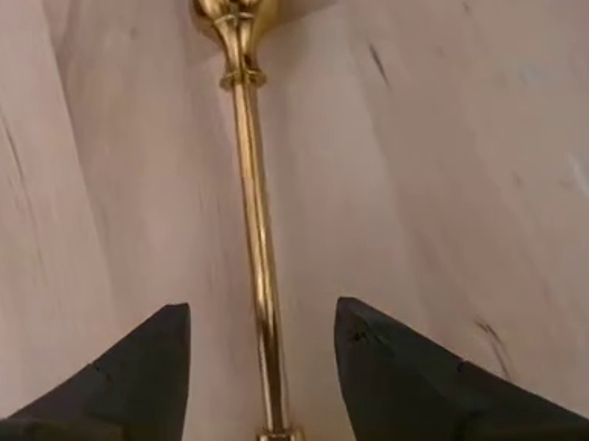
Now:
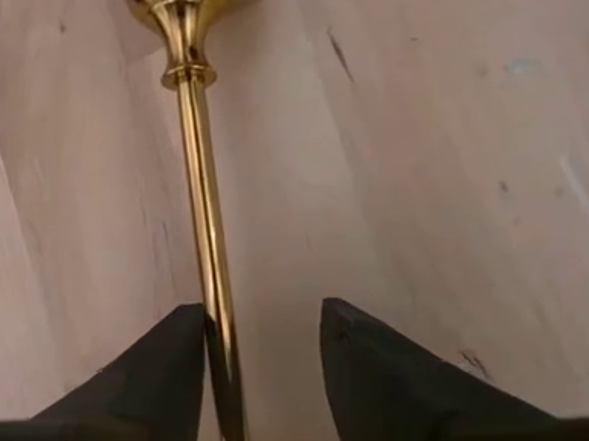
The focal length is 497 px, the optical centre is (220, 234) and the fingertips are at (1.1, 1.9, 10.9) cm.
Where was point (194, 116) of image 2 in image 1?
[247, 118]
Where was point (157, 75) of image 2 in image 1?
[217, 78]
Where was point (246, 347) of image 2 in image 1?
[286, 321]
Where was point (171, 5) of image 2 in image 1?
[230, 20]
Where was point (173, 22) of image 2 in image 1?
[231, 34]
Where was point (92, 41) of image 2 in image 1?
[160, 47]
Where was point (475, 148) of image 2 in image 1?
[493, 145]
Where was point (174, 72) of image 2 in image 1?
[231, 76]
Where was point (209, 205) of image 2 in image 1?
[259, 204]
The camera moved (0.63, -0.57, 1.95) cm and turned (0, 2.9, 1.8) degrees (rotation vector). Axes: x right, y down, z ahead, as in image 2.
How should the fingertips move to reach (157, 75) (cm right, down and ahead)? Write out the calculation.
Same point in image 1: (217, 78)
Lens distortion: small
Corrected for the turn = (217, 78) rotated by (0, -2.9, -1.8) degrees = (187, 78)
Disparity in x = 187 − 157 = 30 px
Pixels from centre = 187 − 220 = -33 px
Depth = (focal length × move right − pixels from centre × move ahead) / disparity = (497 × 0.63 − (-33) × 1.95) / 30 = (313.11 − (-64.35)) / 30 = 377.46 / 30 = 12.6 cm
Right of the camera = (x − centre x) × depth / focal length = (157 − 220) × 12.6 / 497 = -1.6 cm
Down from the camera = (y − centre y) × depth / focal length = (75 − 234) × 12.6 / 497 = -4.0 cm
From the fingertips = (right, down, depth) − fingertips = (-1.6, -4.0, 12.6) − (1.1, 1.9, 10.9) = (-2.7, -5.9, 1.7) cm
Between the fingers? no
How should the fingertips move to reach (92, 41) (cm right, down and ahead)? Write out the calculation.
Same point in image 1: (160, 47)
Lens distortion: small
Corrected for the turn = (160, 47) rotated by (0, -2.9, -1.8) degrees = (128, 48)
Disparity in x = 128 − 92 = 36 px
Pixels from centre = 128 − 220 = -92 px
Depth = (focal length × move right − pixels from centre × move ahead) / disparity = (497 × 0.63 − (-92) × 1.95) / 36 = (313.11 − (-179.4)) / 36 = 492.51 / 36 = 13.7 cm
Right of the camera = (x − centre x) × depth / focal length = (92 − 220) × 13.7 / 497 = -3.5 cm
Down from the camera = (y − centre y) × depth / focal length = (41 − 234) × 13.7 / 497 = -5.3 cm
From the fingertips = (right, down, depth) − fingertips = (-3.5, -5.3, 13.7) − (1.1, 1.9, 10.9) = (-4.6, -7.2, 2.8) cm
Between the fingers? no
